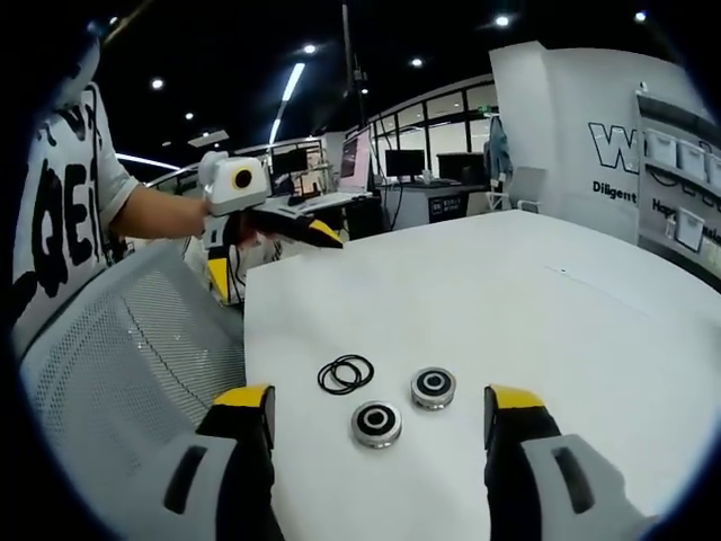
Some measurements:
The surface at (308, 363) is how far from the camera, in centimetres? Somewhere near 26.3 cm.
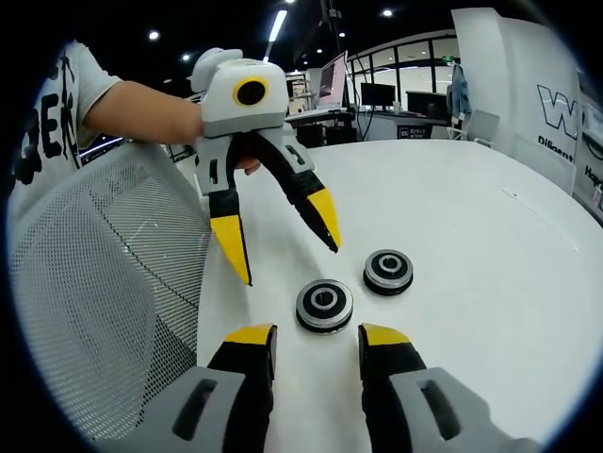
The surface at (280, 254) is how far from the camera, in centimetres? Somewhere near 21.4 cm.
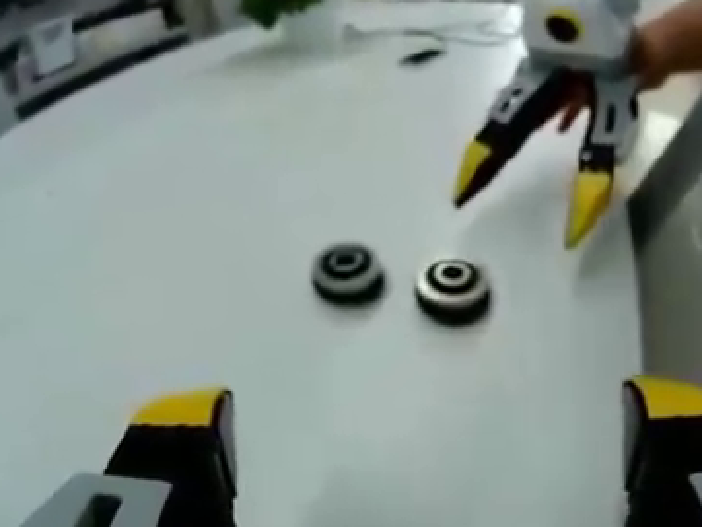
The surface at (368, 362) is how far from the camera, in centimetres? Somewhere near 21.4 cm.
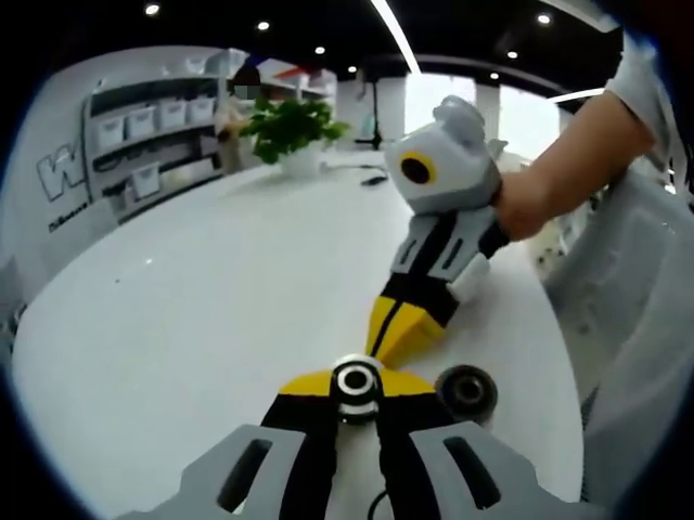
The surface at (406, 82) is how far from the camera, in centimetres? Somewhere near 372.5 cm.
